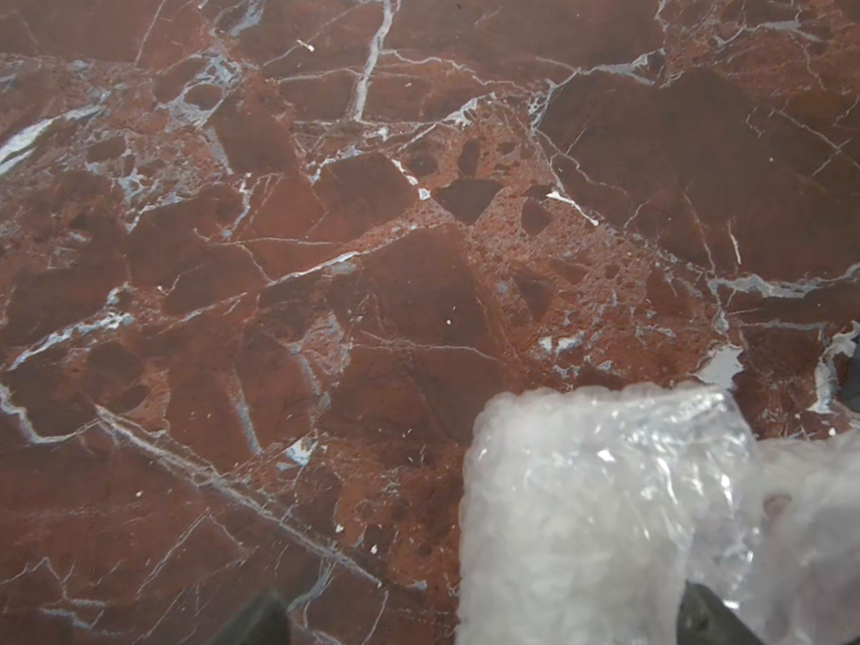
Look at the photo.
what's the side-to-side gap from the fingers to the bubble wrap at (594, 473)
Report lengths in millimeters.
right 24 millimeters

